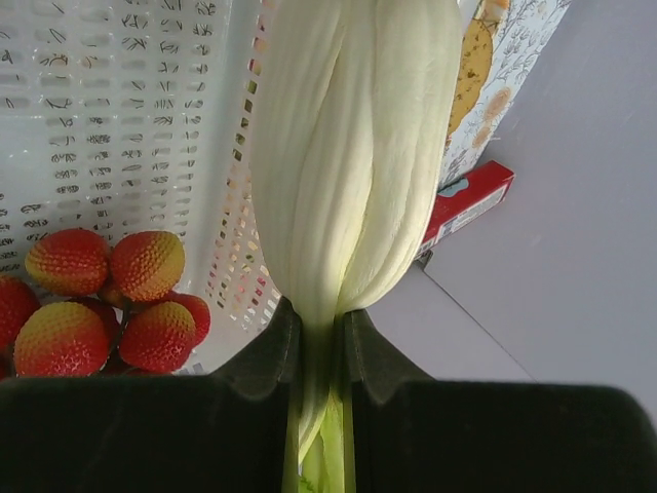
Tell me if the pale white-green leafy vegetable at pixel [349, 143] is nearer to the camera than 20 cm. -> yes
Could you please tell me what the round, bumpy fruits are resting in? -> They are resting in a white plastic basket with many small holes.
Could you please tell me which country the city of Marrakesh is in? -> Morocco
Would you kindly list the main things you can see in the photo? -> I can see a pale leafy vegetable held in a black gripper, some bumpy red and yellow fruits, a white perforated basket, a red box and part of a patterned surface.
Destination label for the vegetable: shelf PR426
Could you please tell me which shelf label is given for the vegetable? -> The label given for the vegetable is shelf PR426.
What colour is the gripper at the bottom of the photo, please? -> The gripper is black.
What's the camera depth reading for the spot at [69, 230]? Reply in plain English. -> Depth: 21.2 cm.
is the camera less than 5 cm away from the spot at [141, 430] -> yes
